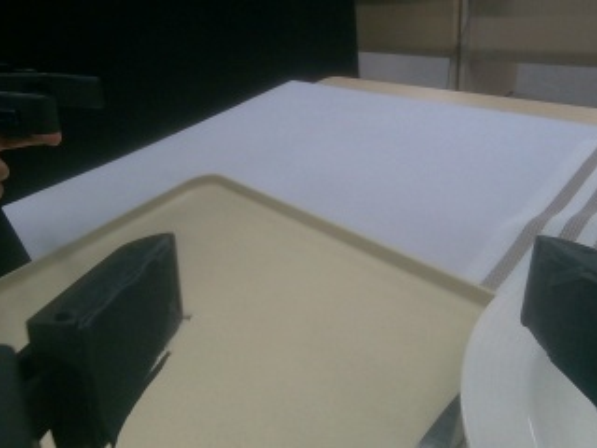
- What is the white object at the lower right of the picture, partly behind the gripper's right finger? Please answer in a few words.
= A white plate
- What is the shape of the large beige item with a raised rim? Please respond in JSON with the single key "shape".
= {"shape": "rectangular with rounded corners"}
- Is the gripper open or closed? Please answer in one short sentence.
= The gripper is open.
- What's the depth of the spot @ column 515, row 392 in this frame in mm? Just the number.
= 183
